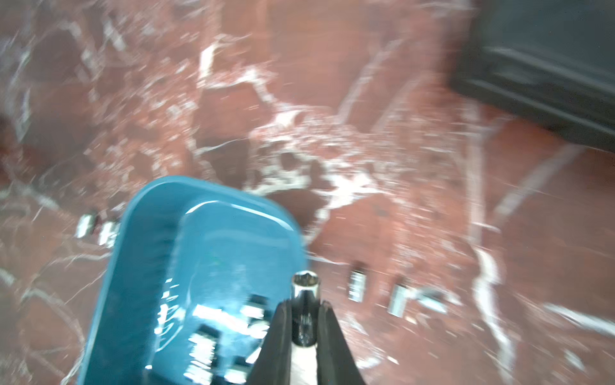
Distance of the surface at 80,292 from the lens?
25.9 centimeters
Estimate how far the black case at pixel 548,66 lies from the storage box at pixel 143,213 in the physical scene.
33.8 centimeters
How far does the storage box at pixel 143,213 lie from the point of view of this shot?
19.4 centimeters
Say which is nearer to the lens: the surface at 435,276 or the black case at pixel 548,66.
The black case at pixel 548,66
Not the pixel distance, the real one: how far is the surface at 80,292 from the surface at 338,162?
33.9 centimeters
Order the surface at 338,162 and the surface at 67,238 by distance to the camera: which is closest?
The surface at 338,162
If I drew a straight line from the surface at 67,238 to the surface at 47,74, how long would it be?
20.9 centimeters
